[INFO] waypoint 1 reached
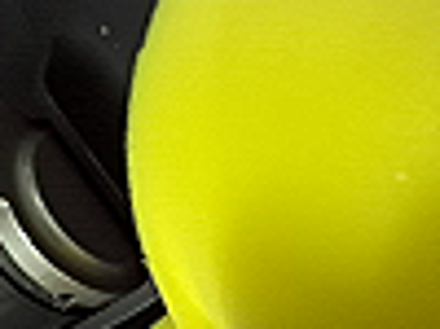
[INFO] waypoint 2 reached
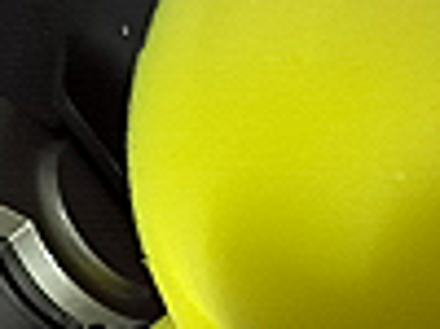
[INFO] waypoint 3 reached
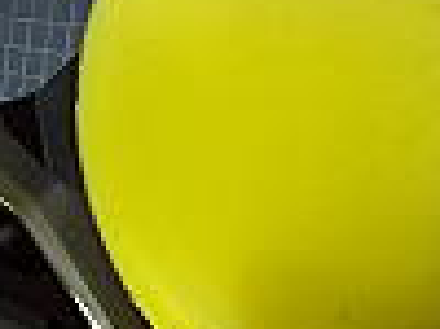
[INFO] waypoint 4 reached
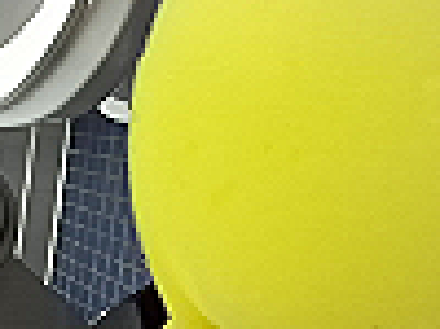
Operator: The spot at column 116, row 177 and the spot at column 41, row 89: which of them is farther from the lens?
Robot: spot at column 116, row 177
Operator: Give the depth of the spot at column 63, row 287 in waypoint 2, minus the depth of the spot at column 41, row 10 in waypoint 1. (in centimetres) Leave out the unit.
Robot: -11.5
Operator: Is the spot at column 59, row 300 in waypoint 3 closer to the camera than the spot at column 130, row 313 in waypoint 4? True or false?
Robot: true
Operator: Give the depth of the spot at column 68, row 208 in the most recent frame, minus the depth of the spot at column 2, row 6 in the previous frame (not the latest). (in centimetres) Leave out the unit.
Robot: 37.3
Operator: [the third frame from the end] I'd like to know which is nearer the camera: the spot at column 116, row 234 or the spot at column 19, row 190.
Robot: spot at column 19, row 190
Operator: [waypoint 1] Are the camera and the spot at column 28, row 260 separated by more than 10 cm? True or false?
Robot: true
